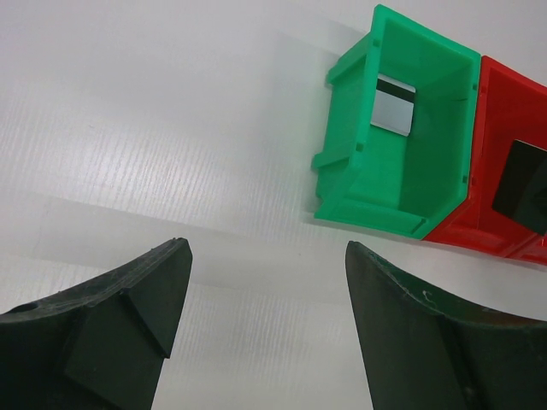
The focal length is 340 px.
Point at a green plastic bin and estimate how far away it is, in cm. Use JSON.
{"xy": [388, 181], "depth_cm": 36.1}
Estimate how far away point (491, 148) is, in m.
0.404
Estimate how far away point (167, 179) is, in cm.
28.8
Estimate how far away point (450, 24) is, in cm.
41.1
